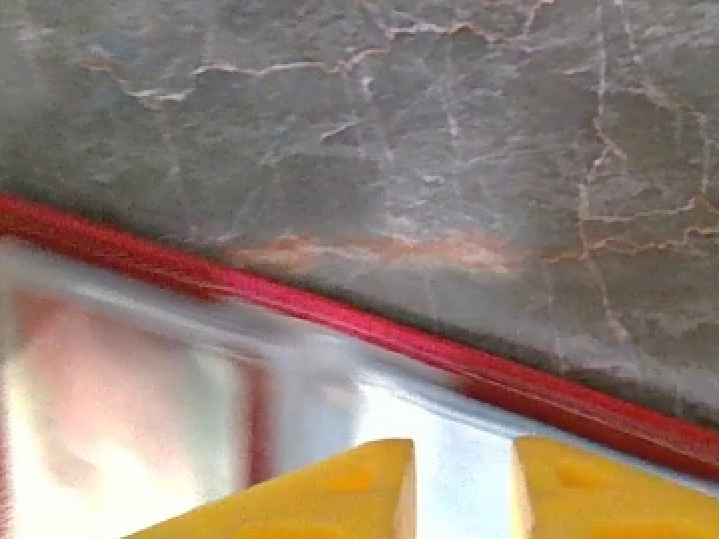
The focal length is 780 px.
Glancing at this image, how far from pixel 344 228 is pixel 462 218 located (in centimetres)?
2.0

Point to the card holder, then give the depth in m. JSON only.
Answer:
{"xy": [414, 342], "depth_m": 0.122}

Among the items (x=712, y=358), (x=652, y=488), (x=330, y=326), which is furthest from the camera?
(x=330, y=326)

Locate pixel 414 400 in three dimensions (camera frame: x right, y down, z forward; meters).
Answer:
(0.009, 0.020, 0.123)

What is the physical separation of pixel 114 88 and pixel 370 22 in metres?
0.05

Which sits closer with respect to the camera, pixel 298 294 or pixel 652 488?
pixel 652 488

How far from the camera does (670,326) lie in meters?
0.10

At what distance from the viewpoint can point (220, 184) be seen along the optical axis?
129 millimetres

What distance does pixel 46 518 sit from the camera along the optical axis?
7.17 inches

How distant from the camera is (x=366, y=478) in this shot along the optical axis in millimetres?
83

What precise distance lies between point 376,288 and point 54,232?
0.211 ft

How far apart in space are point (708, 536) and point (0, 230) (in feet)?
0.44

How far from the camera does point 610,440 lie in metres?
0.11

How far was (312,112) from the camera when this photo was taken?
11.5cm

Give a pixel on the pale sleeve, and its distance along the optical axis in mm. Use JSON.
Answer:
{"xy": [354, 406], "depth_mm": 130}

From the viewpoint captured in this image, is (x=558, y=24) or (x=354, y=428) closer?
(x=558, y=24)

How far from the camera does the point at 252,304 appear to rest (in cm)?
13.5

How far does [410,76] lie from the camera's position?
105 millimetres

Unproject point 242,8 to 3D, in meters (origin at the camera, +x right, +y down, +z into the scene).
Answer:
(-0.017, -0.038, 0.113)
